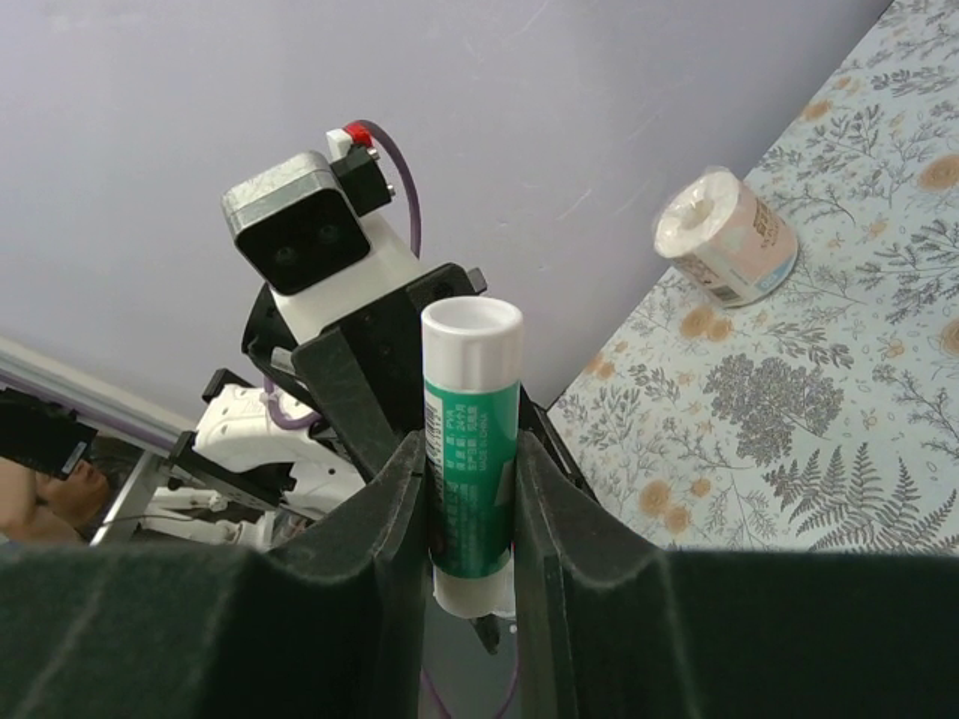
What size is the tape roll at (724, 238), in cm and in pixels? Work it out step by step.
True size: about 14.2 cm
Edge pixels: (678, 196), (775, 287)
Size in the image = sqrt((775 - 678)^2 + (287 - 196)^2) = 133 px
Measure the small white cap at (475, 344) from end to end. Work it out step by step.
True size: about 1.8 cm
Edge pixels: (423, 344), (522, 344)
Size in the image = 522 - 423 = 99 px
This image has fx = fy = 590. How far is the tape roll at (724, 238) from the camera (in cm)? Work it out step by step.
Distance = focal length * true size / size in the image = 590 * 14.2 / 133 = 63.0 cm
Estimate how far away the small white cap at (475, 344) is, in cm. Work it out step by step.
Distance = focal length * true size / size in the image = 590 * 1.8 / 99 = 10.7 cm
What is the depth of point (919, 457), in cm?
43.0
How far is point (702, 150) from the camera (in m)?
0.78
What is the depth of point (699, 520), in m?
0.56
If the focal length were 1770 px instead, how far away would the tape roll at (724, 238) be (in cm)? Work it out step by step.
Distance = focal length * true size / size in the image = 1770 * 14.2 / 133 = 189.0 cm
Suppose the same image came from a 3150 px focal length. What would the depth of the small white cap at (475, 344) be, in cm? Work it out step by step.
Distance = focal length * true size / size in the image = 3150 * 1.8 / 99 = 57.3 cm
